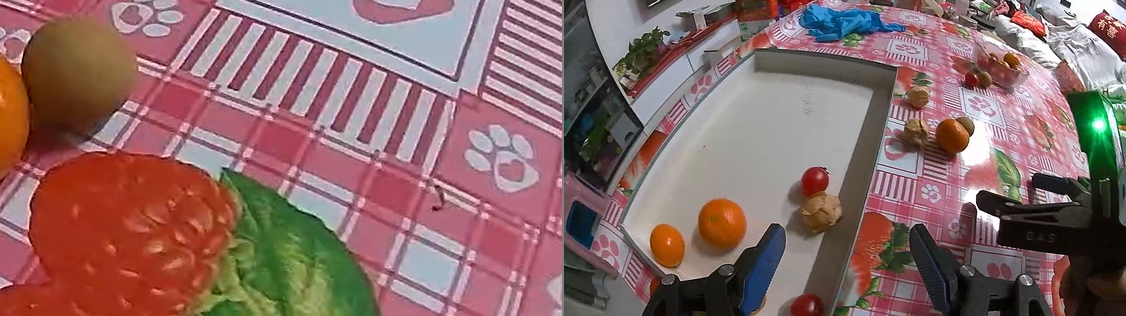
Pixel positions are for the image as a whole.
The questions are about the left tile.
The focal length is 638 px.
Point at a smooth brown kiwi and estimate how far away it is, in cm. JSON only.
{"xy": [76, 71], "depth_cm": 13.0}
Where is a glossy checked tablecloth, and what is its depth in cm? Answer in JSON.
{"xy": [415, 111], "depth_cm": 14.5}
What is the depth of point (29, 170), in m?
0.142
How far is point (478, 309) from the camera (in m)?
0.123
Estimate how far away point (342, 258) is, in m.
0.129
